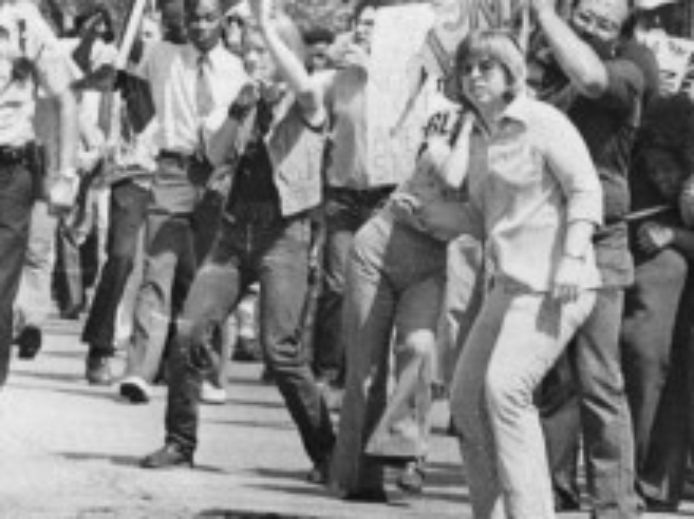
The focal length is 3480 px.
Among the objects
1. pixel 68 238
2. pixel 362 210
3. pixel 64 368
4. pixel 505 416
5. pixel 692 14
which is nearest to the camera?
pixel 505 416

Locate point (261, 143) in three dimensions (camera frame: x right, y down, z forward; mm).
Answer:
(-322, -436, 13135)

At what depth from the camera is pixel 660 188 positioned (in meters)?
12.1

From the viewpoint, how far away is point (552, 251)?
11.0 meters

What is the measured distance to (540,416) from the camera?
39.0ft

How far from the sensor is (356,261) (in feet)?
40.5

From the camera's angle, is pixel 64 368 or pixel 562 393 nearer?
pixel 562 393

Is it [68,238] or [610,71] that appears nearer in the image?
[610,71]

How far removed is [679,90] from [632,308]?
1342 mm

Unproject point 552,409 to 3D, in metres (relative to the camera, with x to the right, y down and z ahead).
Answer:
(0.70, 0.52, 11.89)

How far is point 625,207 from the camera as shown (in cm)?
1162

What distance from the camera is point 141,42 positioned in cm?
1755

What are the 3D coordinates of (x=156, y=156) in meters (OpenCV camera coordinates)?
(-0.84, -0.46, 15.49)

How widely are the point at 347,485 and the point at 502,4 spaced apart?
195 cm

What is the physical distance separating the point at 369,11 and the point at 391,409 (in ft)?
6.86

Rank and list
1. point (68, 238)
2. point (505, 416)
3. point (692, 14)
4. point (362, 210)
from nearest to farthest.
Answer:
1. point (505, 416)
2. point (362, 210)
3. point (68, 238)
4. point (692, 14)

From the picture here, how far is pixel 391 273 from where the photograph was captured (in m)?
12.2

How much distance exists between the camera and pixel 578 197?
10834 mm

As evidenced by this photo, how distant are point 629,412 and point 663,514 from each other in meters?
0.96

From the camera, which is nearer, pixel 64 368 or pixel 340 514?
pixel 340 514

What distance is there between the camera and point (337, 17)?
48.9 m

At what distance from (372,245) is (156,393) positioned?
4381mm

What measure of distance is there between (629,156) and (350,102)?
5.75 feet
